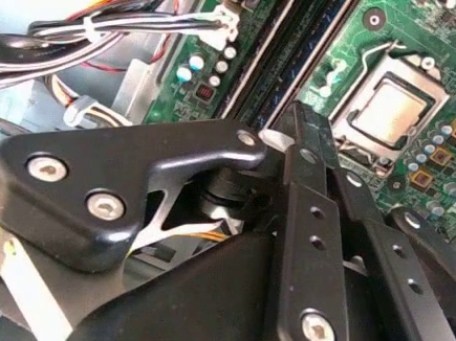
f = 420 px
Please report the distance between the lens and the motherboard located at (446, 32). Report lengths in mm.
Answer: 219 millimetres
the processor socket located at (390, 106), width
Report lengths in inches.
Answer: 2.3 inches
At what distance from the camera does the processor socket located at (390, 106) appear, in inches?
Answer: 9.2 inches
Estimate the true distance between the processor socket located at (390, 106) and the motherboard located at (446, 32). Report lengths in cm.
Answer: 4.8 centimetres
